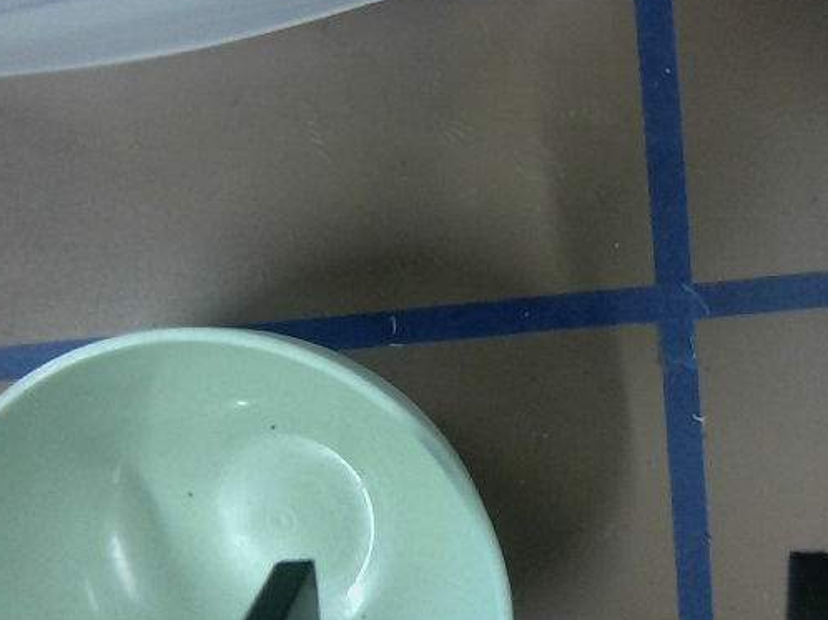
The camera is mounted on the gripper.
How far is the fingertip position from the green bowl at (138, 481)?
roughly 126 mm
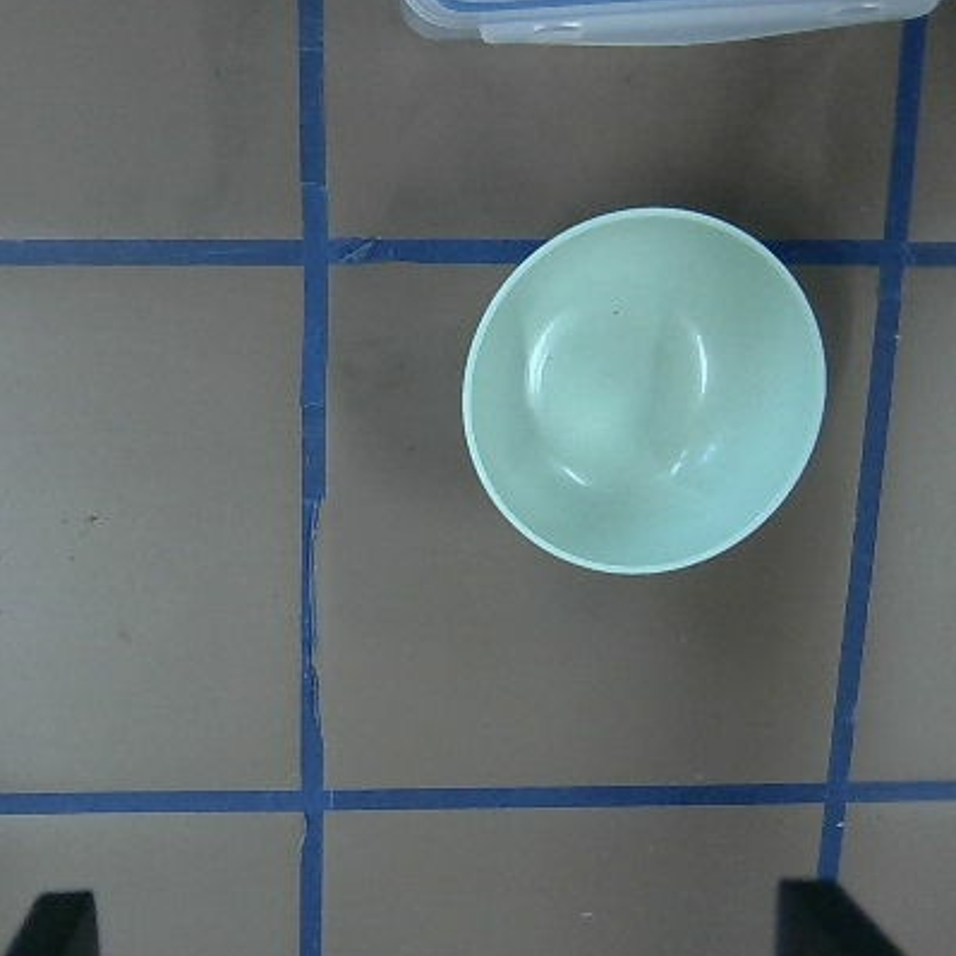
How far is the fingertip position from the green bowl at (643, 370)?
roughly 342 mm
